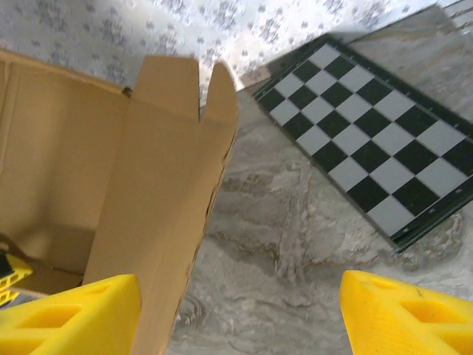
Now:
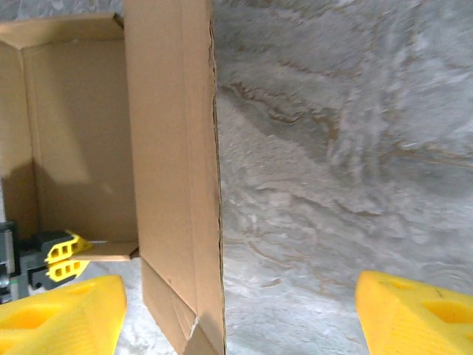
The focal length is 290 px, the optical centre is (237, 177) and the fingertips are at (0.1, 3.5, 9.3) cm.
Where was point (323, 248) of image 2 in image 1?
[279, 336]
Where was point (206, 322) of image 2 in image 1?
out of view
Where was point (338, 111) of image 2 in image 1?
[278, 244]
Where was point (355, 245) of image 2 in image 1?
[299, 330]
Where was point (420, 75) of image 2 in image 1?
[315, 223]
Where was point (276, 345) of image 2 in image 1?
out of view
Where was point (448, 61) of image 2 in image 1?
[325, 216]
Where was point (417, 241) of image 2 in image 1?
[334, 319]
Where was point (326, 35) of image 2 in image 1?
[266, 205]
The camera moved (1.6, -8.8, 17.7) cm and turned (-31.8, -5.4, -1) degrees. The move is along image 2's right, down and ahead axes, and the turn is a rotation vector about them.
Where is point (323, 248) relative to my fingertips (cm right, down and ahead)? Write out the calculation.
In image 1: (279, 336)
Lens distortion: small
Without the rotation = (279, 336) rotated by (31.8, 5.4, 1) degrees = (300, 163)
Disparity in y = 163 - 248 = -85 px
Pixels from centre = 163 - 177 = -14 px
Depth = (focal length * move down - pixels from centre * move ahead) / disparity = (290 * (-8.8) - (-14) * 17.7) / (-85) = (-2552 - (-247.8)) / (-85) = -2304.2 / (-85) = 27.1 cm
Right of the camera = (x - centre x) * depth / focal length = (323 - 237) * 27.1 / 290 = 8.0 cm
Down from the camera = (y - centre y) * depth / focal length = (248 - 177) * 27.1 / 290 = 6.6 cm
From the fingertips = (right, down, depth) - fingertips = (8.0, 6.6, 27.1) - (0.1, 3.5, 9.3) = (7.9, 3.1, 17.8) cm
Between the fingers? no
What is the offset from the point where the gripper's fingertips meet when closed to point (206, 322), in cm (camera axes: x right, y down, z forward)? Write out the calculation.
In image 1: out of view, so can't triangulate
Estimated depth ~ 18.5 cm
Right of the camera = (x - centre x) * depth / focal length = (206 - 237) * 18.5 / 290 = -2.0 cm
Down from the camera = (y - centre y) * depth / focal length = (322 - 177) * 18.5 / 290 = 9.2 cm
From the fingertips = (right, down, depth) - fingertips = (-2.0, 9.2, 18.5) - (0.1, 3.5, 9.3) = (-2.1, 5.7, 9.2) cm
Between the fingers? no
